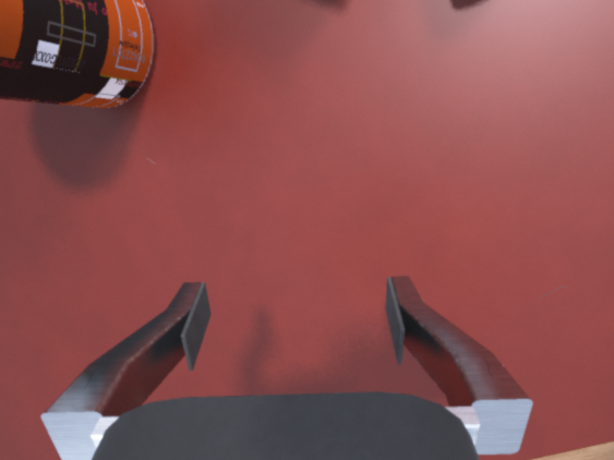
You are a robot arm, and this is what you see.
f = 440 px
**Question:** Less than 11 centimetres between the lens and the can near (59, 37)?
**Answer:** no

**Question:** What's the camera depth reading for the spot at (106, 310)? In centimeters, please.
**Answer:** 29.9 centimetres

**Question:** distance camera the spot at (520, 118)
In centimeters, please.
**Answer:** 19.4 centimetres

**Question:** Seen from the camera, which is farther off, the spot at (300, 354) or the spot at (609, 354)?
**Answer:** the spot at (300, 354)

**Question:** From the can near (59, 37), how far is the spot at (609, 354)? In centimeters, please.
**Answer:** 28.5 centimetres

